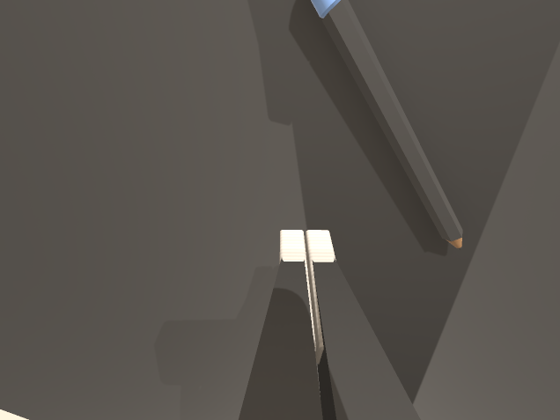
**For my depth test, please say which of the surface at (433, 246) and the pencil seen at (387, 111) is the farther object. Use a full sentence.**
Checking the surface at (433, 246) against the pencil seen at (387, 111), the farther from the camera turns out to be the surface at (433, 246).

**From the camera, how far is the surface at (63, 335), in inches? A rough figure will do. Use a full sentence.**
The camera is separated from the surface at (63, 335) by 9 in.

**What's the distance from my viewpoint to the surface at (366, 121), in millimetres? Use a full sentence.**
Relative to the camera, the surface at (366, 121) sits at a depth of 94 mm.

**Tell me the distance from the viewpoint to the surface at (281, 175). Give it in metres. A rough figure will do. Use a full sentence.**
The range from the camera to the surface at (281, 175) is 0.11 m.

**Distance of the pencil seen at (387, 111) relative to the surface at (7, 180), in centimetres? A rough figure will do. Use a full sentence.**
Measured in 3D, the distance from the surface at (7, 180) to the pencil seen at (387, 111) is 21 cm.

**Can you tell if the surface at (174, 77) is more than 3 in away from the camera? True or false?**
True

